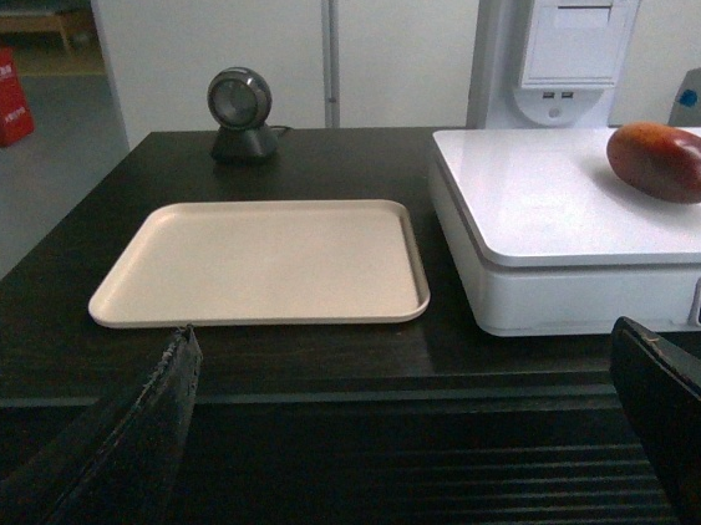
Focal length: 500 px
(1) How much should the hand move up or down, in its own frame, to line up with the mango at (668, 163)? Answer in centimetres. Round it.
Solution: Down 8 centimetres.
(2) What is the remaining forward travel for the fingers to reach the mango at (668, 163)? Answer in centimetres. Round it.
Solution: 30 centimetres.
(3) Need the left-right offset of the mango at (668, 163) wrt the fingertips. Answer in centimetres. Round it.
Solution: Right 24 centimetres.
